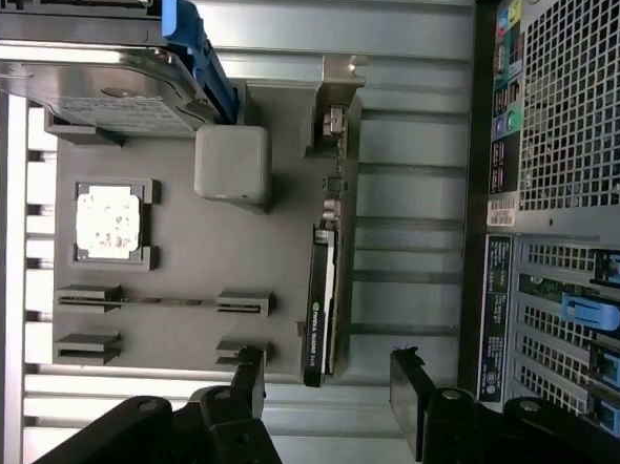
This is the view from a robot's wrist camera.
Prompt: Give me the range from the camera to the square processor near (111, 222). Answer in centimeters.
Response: Maybe 28 cm.

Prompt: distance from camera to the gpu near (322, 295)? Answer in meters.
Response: Maybe 0.22 m.

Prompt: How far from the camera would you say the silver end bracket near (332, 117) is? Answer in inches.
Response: Depth: 9 in.

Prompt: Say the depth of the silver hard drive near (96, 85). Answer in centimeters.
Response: It's 18 cm away.

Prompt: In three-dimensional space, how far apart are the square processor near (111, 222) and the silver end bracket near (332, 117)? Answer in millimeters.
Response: That's roughly 168 mm.

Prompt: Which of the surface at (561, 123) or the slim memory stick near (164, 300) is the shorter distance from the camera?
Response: Pretty sure it's the surface at (561, 123).

